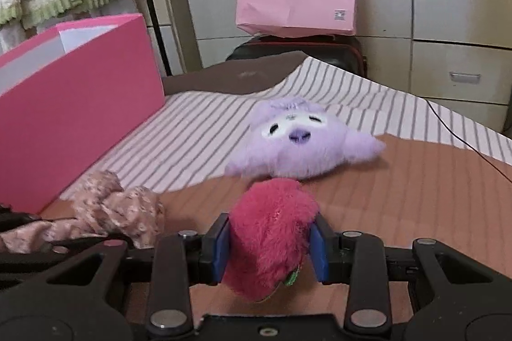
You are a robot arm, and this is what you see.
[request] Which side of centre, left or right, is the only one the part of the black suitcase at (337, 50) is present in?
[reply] right
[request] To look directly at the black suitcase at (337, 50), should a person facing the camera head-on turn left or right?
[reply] left
